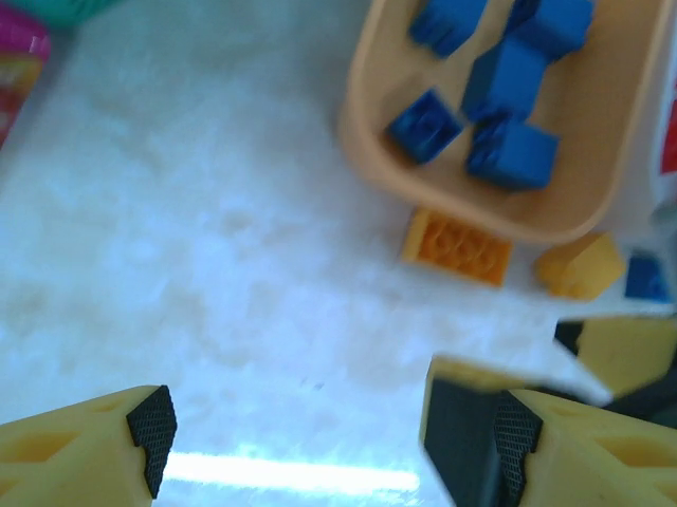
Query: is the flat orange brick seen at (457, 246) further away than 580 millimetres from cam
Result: no
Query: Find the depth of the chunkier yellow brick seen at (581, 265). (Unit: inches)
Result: roughly 10.6 inches
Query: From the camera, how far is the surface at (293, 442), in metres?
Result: roughly 0.251 metres
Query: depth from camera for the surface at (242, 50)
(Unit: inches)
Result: roughly 9.5 inches
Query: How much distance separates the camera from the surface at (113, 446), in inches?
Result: roughly 2.8 inches
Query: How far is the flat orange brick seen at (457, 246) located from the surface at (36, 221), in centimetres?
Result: roughly 23.5 centimetres
